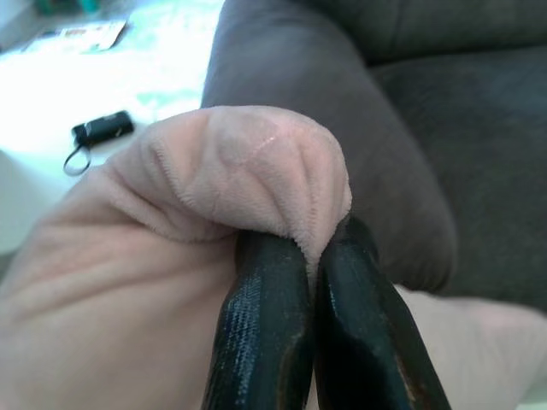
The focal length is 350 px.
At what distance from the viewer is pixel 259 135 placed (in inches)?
3.04

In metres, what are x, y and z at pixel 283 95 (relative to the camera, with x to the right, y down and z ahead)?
(0.009, -0.111, 0.358)

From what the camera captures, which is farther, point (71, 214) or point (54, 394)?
point (71, 214)

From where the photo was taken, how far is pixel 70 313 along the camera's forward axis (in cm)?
9.4

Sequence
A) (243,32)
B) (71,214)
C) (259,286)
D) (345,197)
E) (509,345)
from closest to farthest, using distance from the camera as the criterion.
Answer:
(259,286), (345,197), (71,214), (509,345), (243,32)

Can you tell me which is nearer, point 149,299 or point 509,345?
point 149,299

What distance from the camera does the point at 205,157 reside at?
8.2 centimetres

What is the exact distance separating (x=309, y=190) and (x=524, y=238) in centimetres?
44.3

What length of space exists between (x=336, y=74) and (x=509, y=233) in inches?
11.09

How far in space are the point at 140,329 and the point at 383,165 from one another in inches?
10.37

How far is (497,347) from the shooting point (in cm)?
24.5

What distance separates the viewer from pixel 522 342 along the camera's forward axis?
0.257 m

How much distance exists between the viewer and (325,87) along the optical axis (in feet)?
1.251

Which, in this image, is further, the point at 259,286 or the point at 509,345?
the point at 509,345

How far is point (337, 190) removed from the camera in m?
0.078

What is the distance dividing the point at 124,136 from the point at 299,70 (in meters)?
0.523

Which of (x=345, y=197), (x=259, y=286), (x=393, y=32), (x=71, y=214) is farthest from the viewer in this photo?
(x=393, y=32)

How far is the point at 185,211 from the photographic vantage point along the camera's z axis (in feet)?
0.308

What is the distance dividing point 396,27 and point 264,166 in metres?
0.704

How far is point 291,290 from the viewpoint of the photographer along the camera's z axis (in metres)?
0.060

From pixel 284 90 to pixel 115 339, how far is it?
12.51 inches

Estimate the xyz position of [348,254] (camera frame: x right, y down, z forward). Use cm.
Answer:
(1.4, 1.0, 6.7)

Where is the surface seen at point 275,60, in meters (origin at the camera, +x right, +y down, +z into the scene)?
(0.001, -0.174, 0.421)
